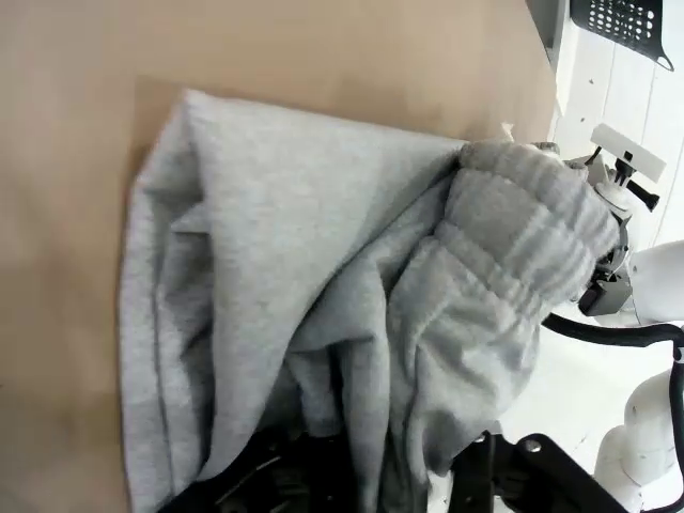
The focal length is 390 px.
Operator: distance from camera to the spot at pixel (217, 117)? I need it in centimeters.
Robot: 6.6 cm.
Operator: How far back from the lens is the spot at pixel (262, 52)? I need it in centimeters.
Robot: 7.2 cm.
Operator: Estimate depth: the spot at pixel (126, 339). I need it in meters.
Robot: 0.069 m.
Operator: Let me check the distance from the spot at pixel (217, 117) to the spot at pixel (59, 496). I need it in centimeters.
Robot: 9.4 cm.
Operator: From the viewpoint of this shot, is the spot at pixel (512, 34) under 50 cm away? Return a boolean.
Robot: True
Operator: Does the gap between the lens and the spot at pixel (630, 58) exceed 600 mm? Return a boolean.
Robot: True
